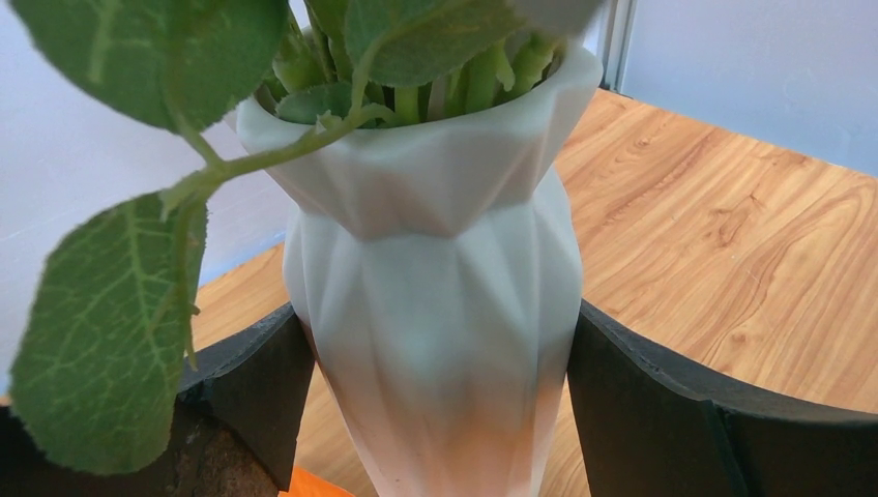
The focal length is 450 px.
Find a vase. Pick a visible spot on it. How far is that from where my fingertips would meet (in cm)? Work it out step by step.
Where the fingertips would meet: pixel (442, 305), depth ≈ 14.9 cm
Vase: pixel (434, 264), depth ≈ 8.1 cm
Forward = object depth - fingertip depth = 8.1 - 14.9 = -6.8 cm
Right of the fingertips ≈ -0.1 cm
Down from the fingertips ≈ -1.5 cm
Distance = √(forward² + right² + down²) = √((-6.8)² + (-0.1)² + (-1.5)²) = 7.0 cm
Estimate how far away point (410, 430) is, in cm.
10.5
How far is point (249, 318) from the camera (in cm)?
35.7
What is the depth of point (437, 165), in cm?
6.7
